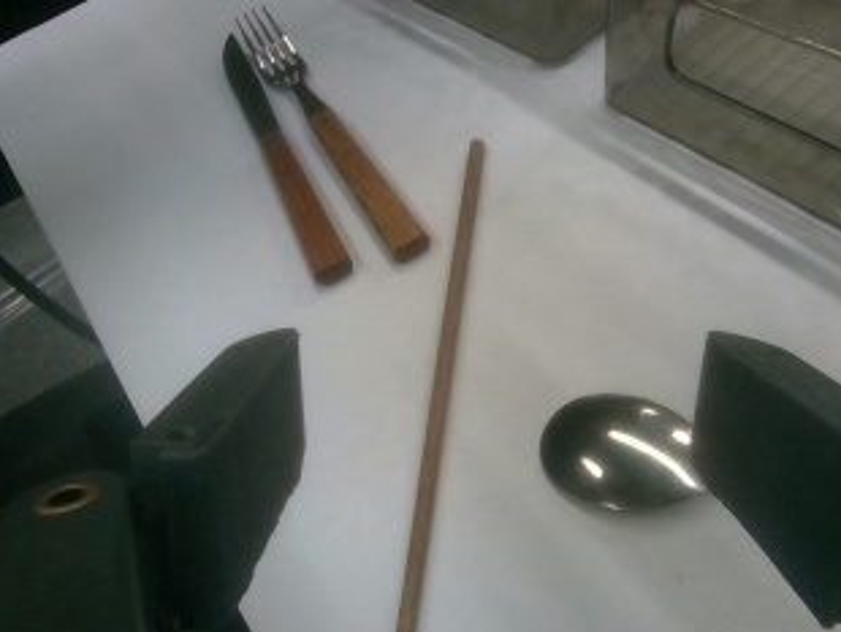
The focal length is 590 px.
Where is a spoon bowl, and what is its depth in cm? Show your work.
Pixel: (622, 451)
Edge pixels: (622, 394), (622, 511)
Span in pixels = 511 - 394 = 117 px
Actual span ≈ 3.7 cm
Depth = focal length * actual span / span in pixels = 590 * 3.7 / 117 = 18.7 cm
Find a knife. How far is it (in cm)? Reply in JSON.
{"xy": [283, 169], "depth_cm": 27.1}
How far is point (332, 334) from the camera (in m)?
0.23
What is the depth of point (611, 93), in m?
0.26
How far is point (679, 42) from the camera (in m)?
0.21
